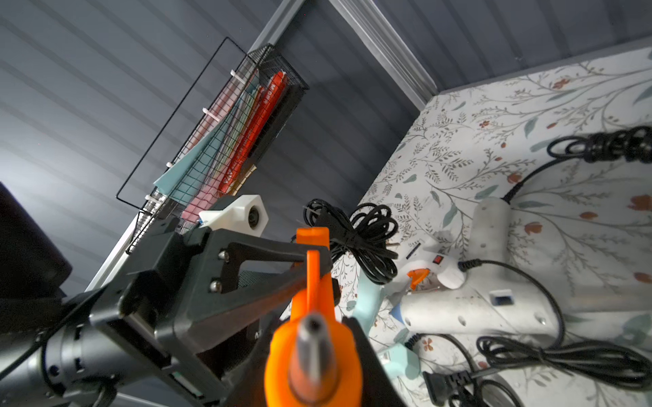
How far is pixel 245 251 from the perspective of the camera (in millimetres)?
143

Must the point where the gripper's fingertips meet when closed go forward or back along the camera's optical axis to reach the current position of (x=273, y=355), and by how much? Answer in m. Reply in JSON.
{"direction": "back", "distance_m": 0.030}

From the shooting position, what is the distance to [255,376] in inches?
2.86

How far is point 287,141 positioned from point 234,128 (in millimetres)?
212

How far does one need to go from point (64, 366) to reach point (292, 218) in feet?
1.522

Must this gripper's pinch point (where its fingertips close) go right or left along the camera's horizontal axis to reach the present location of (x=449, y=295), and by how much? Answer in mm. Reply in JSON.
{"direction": "right", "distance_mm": 144}

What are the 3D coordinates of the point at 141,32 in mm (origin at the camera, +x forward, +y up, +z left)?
(436, 299, 334)

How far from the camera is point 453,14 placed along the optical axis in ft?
1.407

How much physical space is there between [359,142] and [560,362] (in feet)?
1.656

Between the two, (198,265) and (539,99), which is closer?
(198,265)

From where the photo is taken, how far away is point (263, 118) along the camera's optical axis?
359 mm

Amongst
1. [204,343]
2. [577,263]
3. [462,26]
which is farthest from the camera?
[462,26]

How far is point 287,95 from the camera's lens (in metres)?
0.376

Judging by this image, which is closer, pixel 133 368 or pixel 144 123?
pixel 133 368

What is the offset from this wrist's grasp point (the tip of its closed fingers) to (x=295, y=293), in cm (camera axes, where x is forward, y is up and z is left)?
(3.5, 0.1, 1.2)

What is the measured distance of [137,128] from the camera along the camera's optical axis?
1.508 ft

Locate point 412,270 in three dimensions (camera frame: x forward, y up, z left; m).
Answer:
(0.321, -0.093, -0.135)

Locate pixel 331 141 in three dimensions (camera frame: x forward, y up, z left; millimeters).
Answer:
(577, 138, -39)

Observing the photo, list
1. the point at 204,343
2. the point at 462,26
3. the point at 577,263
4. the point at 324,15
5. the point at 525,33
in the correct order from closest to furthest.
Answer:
the point at 204,343
the point at 577,263
the point at 525,33
the point at 462,26
the point at 324,15

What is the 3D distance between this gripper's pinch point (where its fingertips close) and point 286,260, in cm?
5.4

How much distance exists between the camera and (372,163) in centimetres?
62.9

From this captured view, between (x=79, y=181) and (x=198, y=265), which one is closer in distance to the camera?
(x=198, y=265)

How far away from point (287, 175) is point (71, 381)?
0.460 meters

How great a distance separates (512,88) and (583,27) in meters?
0.095

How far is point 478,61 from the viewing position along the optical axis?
1.541ft

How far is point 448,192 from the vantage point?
0.372 meters

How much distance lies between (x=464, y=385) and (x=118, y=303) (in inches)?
11.29
